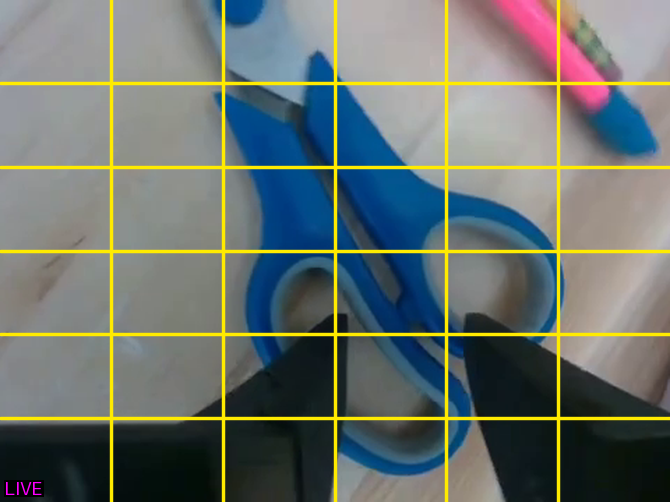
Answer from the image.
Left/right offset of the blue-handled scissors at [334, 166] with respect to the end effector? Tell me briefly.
About 0.7 inches left, I think.
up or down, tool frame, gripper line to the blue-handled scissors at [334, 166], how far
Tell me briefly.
Estimate: 1.6 inches up.
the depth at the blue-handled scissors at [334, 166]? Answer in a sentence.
The blue-handled scissors at [334, 166] sit about 3.7 inches away.
